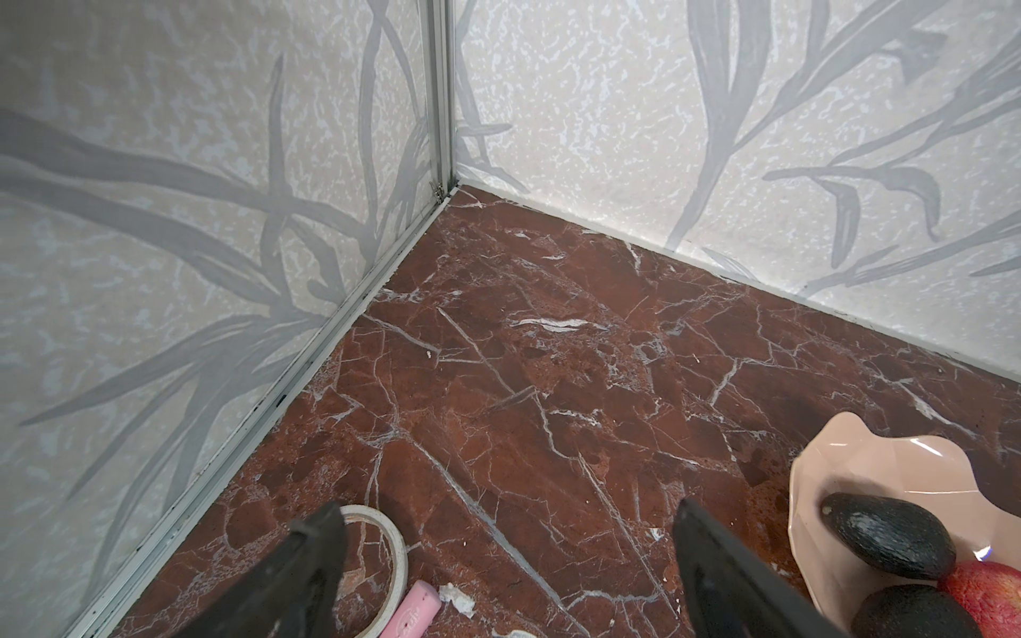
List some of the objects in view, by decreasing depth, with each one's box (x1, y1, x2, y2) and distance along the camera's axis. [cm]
pink scalloped bowl: [788, 412, 1021, 631], 33.9 cm
white ring: [341, 505, 408, 638], 29.2 cm
dark green avocado: [820, 492, 956, 580], 29.1 cm
white crumpled scrap: [438, 583, 475, 618], 28.6 cm

